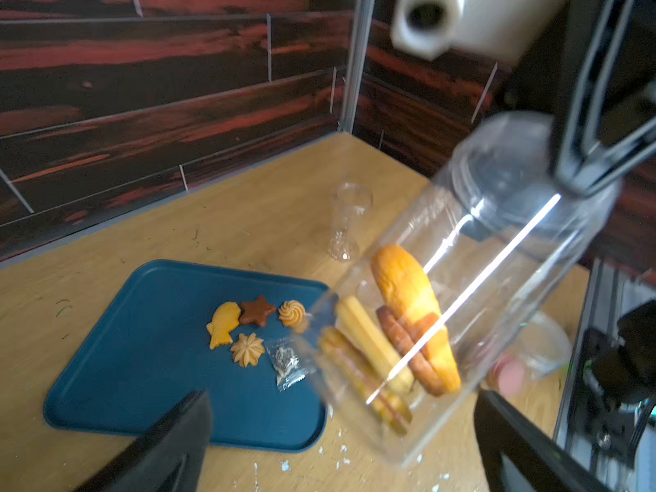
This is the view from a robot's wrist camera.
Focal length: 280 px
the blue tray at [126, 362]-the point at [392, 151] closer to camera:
the blue tray at [126, 362]
